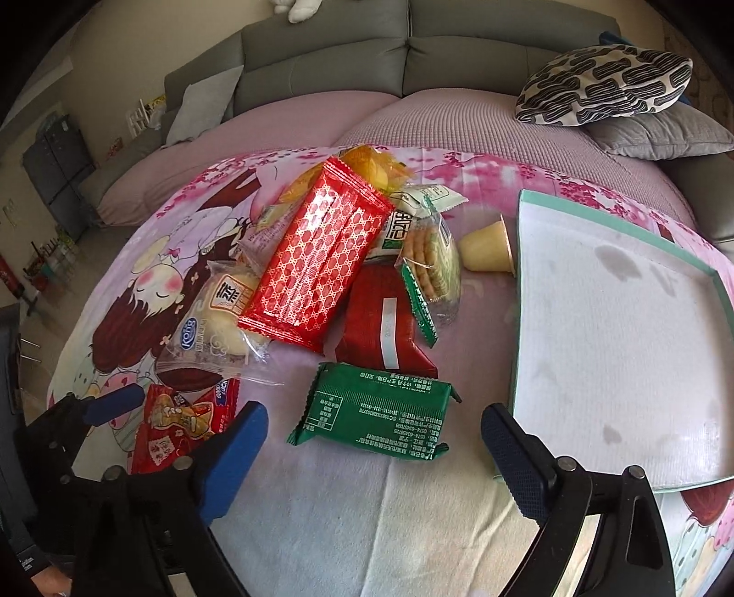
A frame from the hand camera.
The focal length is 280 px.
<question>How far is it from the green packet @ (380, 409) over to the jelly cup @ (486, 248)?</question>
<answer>12.7 cm</answer>
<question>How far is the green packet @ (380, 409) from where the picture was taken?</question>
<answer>13.0 cm</answer>
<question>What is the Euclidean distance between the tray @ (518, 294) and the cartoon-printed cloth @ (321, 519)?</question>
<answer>16.6 cm</answer>
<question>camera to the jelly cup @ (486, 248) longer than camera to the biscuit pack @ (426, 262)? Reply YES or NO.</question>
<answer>YES</answer>
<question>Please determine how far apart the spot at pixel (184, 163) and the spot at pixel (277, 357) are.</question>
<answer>79.6 cm</answer>
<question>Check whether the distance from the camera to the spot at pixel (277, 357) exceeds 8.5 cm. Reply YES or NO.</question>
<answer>YES</answer>
